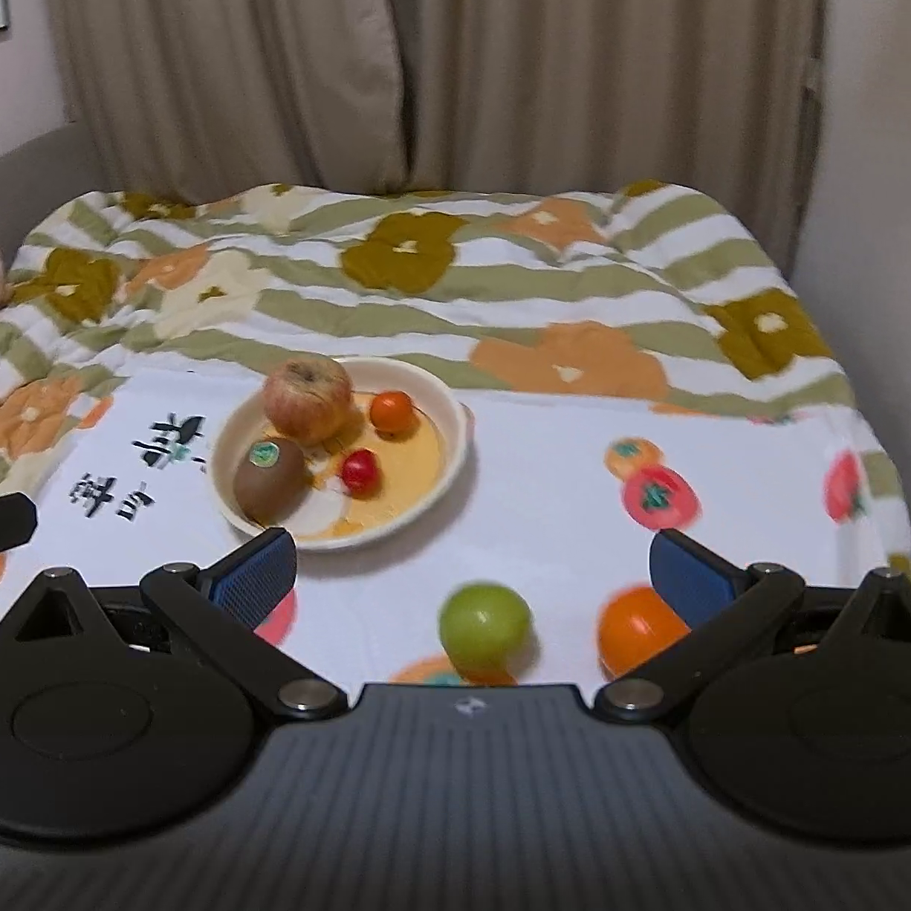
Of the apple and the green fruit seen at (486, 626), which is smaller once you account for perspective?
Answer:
green fruit
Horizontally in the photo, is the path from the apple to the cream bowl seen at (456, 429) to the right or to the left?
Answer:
right
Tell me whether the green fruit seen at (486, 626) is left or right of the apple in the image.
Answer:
right
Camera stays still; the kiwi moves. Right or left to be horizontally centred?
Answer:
right
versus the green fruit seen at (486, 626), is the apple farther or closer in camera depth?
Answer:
farther
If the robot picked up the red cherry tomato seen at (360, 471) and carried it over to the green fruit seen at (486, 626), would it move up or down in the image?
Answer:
down
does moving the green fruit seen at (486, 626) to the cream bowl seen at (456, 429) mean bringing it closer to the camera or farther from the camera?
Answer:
farther
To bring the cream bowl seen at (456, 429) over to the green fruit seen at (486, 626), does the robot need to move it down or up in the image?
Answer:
down
